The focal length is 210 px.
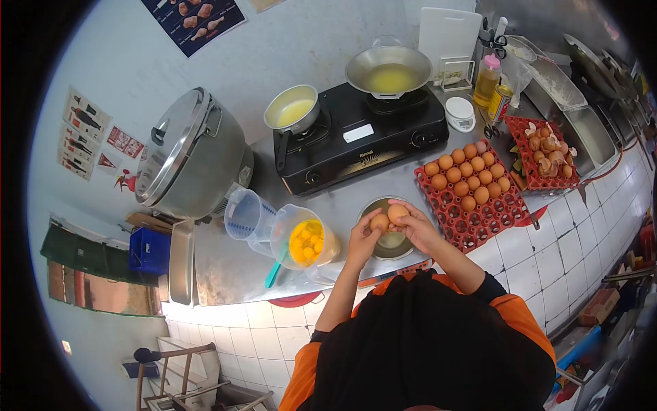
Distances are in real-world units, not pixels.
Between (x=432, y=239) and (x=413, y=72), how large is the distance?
1.821 ft

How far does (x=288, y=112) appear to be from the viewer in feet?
2.20

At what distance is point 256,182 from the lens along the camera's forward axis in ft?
2.83

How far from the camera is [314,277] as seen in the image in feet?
1.53

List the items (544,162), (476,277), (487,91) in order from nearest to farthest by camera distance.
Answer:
1. (476,277)
2. (544,162)
3. (487,91)

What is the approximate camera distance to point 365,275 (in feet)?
2.16

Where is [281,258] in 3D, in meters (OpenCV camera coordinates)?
(-0.204, 0.162, 0.594)

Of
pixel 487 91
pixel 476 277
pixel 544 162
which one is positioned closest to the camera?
pixel 476 277

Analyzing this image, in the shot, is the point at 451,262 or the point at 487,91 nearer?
the point at 451,262

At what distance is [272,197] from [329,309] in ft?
2.09

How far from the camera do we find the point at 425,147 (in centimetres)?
62.3

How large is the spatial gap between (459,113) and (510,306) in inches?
25.48

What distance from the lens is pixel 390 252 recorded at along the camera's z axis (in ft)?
1.86

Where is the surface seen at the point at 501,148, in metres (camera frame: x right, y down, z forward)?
(0.554, -0.201, 0.599)

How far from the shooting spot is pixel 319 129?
2.220 feet

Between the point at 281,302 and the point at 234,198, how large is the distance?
22.19 inches

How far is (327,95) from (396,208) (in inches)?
20.51

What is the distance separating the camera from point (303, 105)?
683 millimetres

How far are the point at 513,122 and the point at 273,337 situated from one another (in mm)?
2054

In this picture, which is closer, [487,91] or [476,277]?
[476,277]

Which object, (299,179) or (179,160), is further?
(299,179)

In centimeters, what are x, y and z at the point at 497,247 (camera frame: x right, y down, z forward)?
(103.7, 30.3, 117.3)

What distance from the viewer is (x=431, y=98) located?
23.48 inches
